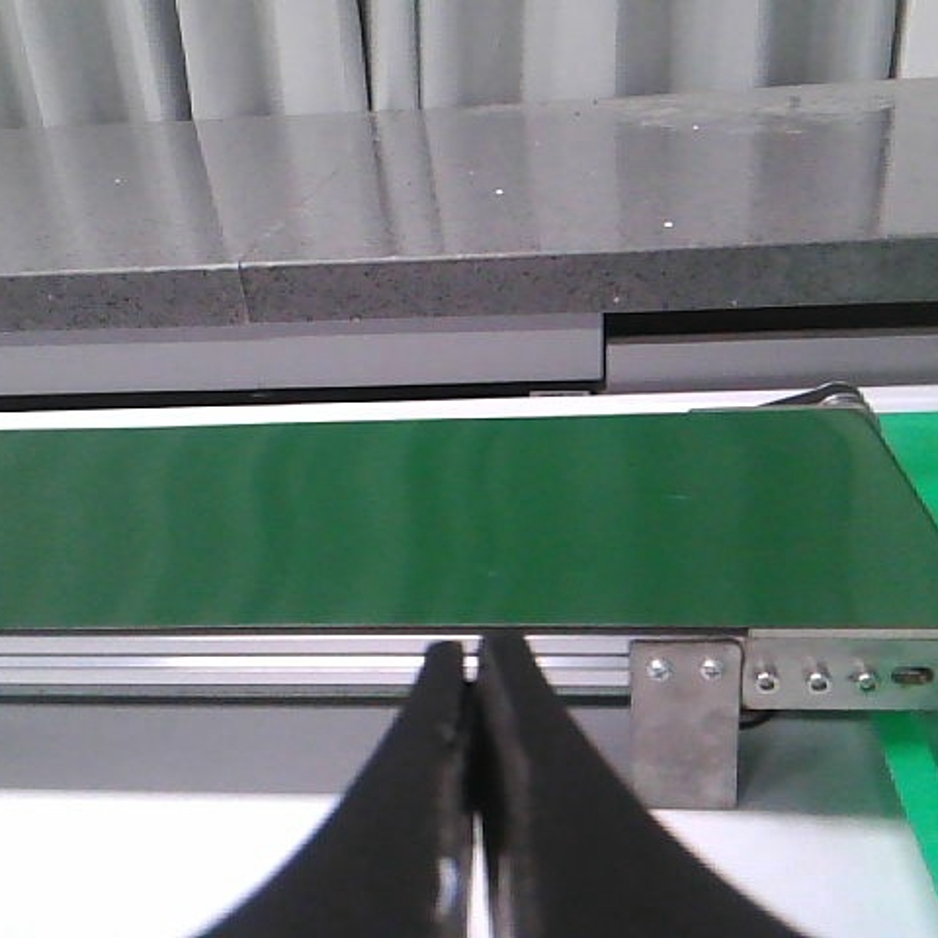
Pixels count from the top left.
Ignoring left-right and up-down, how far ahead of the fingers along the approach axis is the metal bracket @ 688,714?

Still 15.8 cm.

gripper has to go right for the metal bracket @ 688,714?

yes

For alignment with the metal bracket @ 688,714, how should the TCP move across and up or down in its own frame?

It's 6.6 cm to the right and 11.5 cm down in the gripper's frame.

